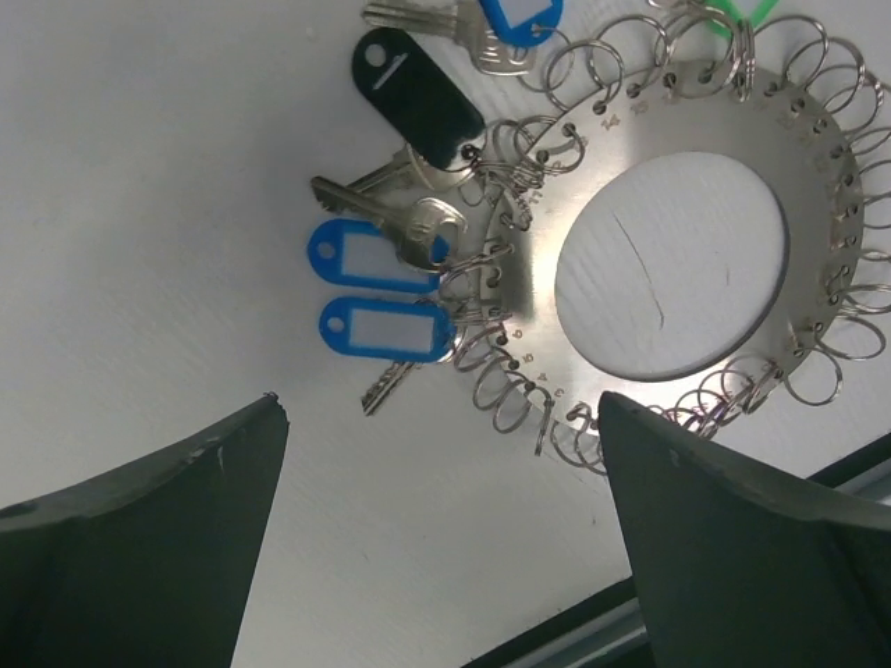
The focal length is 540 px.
Which object is closer to the gripper's fingertips in 3D space, the blue tag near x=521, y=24 or the small key near x=412, y=228? -> small key
Tell me: which way should the gripper move sideways to line up with the black-tagged key near x=397, y=77, left or right? -> left
Looking from the small key near x=412, y=228 in the image, is the black-tagged key near x=397, y=77 up or down? -> up
Does 200 millimetres of forward motion overshoot the black-tagged key near x=397, y=77, in terms of where the gripper's fingertips end up? -> yes
